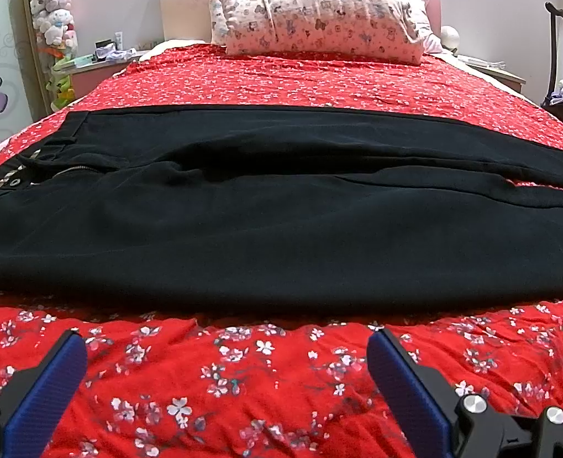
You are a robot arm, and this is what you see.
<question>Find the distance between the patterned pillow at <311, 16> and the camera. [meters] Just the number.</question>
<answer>0.968</answer>
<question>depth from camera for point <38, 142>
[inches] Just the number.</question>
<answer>16.3</answer>
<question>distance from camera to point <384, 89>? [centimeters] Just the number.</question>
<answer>71.8</answer>
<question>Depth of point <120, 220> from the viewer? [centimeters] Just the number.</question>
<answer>25.4</answer>
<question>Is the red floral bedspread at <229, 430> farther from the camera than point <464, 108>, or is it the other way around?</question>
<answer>point <464, 108></answer>
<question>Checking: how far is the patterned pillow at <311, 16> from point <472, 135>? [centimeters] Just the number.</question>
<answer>78.2</answer>
